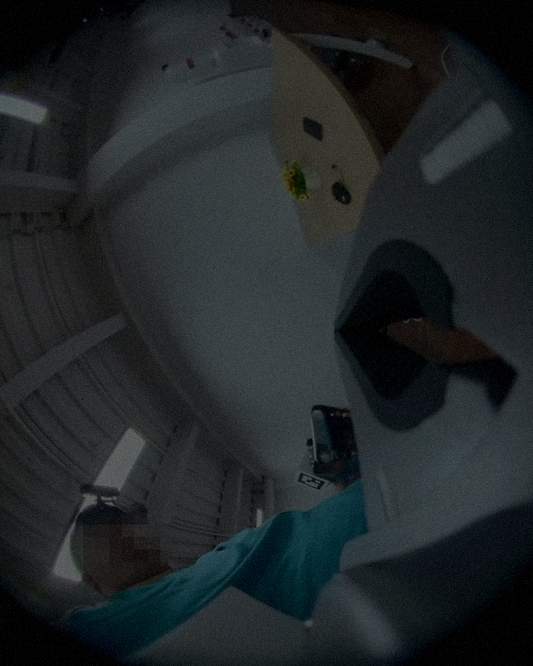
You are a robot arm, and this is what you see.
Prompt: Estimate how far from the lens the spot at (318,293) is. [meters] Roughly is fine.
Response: about 1.4 m

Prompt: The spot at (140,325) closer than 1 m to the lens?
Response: no

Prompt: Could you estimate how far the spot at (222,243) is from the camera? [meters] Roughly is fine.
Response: about 1.2 m

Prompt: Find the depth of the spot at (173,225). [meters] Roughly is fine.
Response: about 1.1 m

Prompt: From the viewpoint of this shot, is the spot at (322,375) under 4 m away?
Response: yes

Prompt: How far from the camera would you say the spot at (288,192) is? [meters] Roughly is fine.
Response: about 1.0 m

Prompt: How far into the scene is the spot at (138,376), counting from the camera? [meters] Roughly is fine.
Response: about 1.6 m

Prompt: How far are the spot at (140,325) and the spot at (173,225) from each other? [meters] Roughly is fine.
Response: about 1.1 m

